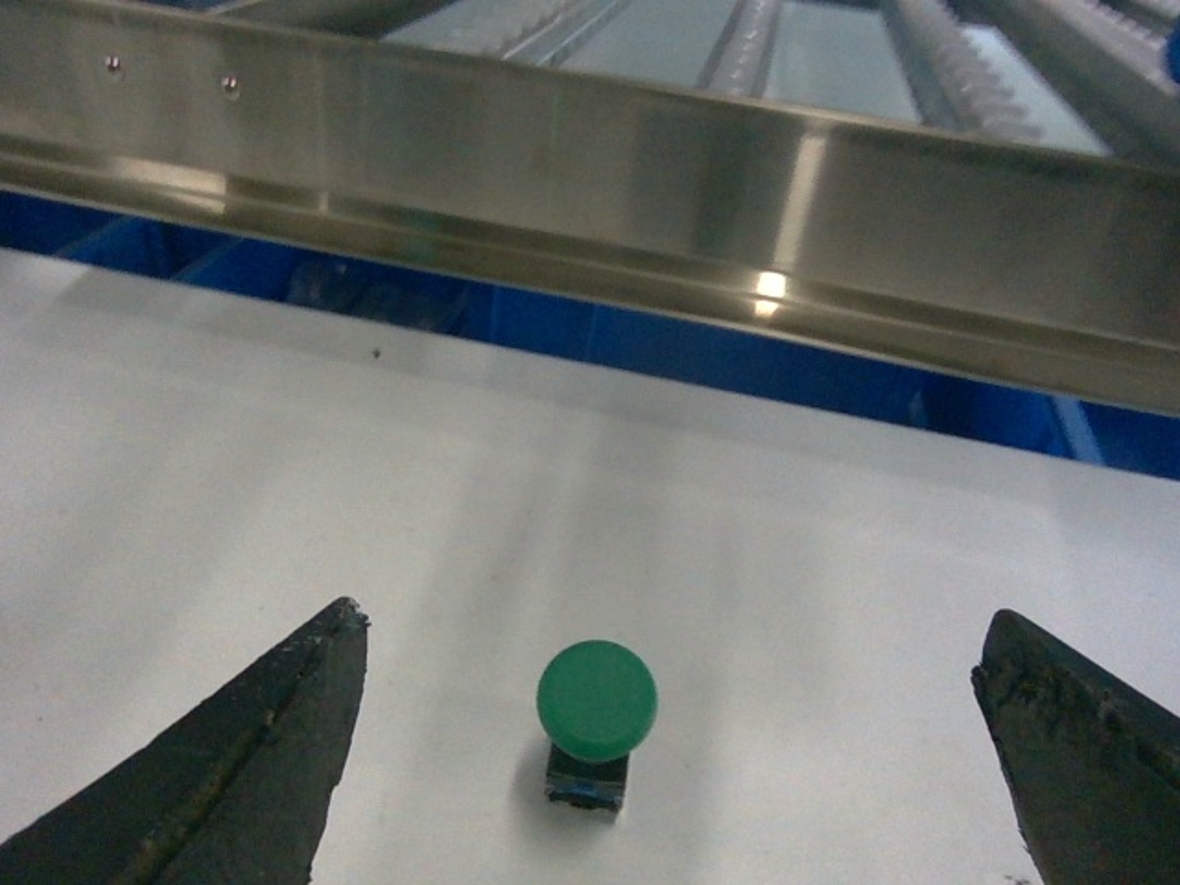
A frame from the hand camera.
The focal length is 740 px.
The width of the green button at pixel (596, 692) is 3.7 cm.
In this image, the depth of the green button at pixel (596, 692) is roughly 23.2 cm.
